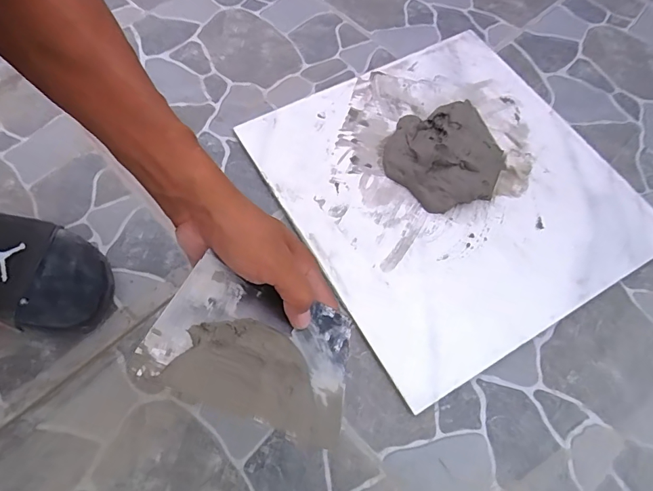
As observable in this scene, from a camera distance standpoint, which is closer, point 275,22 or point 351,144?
point 351,144

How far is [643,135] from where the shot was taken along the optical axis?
568 mm

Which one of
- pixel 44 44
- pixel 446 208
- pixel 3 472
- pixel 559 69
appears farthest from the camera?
pixel 559 69

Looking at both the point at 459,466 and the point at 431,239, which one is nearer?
the point at 459,466

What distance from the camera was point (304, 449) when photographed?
0.392 m

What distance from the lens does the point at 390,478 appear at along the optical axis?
0.383m

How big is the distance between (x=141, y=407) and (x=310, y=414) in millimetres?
207

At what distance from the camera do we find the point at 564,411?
0.413 metres

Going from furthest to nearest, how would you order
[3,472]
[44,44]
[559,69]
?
1. [559,69]
2. [3,472]
3. [44,44]

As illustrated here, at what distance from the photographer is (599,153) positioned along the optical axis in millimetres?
546

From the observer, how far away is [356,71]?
23.65 inches

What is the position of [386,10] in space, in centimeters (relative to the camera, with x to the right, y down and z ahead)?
(9.4, -36.7, 67.2)

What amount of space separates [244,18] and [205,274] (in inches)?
19.74

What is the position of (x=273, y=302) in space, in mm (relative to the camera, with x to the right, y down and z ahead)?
(-38, 40, 305)

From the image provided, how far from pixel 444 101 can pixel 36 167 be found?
52.2 centimetres

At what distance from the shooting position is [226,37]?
2.042 feet

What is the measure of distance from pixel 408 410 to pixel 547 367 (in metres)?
0.150

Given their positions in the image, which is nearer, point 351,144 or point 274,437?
point 274,437

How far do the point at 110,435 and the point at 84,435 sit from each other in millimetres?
24

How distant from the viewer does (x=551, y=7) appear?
0.696m

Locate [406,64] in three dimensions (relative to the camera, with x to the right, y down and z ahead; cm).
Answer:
(11.2, -25.3, 60.1)

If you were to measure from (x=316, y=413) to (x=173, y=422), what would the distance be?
18.2cm

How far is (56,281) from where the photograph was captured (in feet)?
1.345
